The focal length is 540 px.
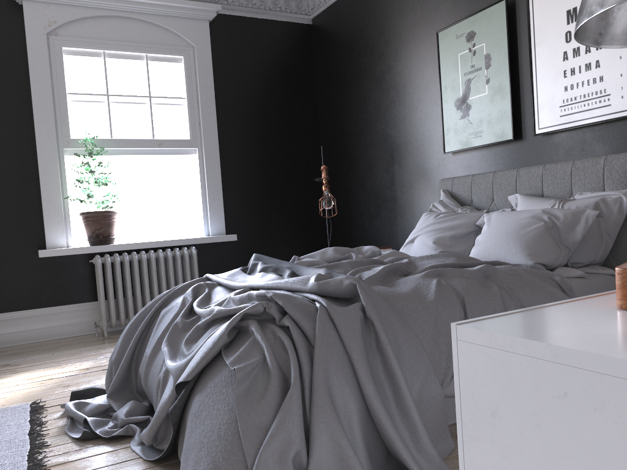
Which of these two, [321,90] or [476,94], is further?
[321,90]

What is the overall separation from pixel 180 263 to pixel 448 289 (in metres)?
3.66

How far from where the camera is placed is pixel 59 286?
551cm

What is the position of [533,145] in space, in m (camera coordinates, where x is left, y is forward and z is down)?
(-1.65, 4.06, -0.75)

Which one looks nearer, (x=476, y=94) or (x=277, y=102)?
(x=476, y=94)

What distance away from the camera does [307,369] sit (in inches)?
80.0

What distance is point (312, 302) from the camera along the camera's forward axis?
234cm

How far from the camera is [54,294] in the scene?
5491mm

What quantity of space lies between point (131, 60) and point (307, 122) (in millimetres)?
2181

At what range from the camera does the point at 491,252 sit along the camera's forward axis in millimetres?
3437

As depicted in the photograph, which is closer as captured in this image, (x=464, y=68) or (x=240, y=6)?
(x=464, y=68)

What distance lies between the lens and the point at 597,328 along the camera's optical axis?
2.07ft

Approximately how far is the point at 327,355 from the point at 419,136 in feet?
11.8

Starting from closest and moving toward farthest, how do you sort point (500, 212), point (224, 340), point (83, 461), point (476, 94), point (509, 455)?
1. point (509, 455)
2. point (224, 340)
3. point (83, 461)
4. point (500, 212)
5. point (476, 94)

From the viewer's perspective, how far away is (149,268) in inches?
226

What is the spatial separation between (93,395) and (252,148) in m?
3.81

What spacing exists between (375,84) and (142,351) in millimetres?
3840

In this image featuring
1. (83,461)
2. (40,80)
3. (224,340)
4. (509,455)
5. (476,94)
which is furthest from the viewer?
(40,80)

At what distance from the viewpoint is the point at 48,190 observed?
533 centimetres

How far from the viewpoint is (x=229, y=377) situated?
6.85 feet

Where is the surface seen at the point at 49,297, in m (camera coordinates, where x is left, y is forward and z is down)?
(2.66, 5.47, 0.52)

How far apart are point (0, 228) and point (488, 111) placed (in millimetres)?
4622

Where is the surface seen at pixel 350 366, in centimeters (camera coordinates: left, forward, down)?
(-14, 209, 46)
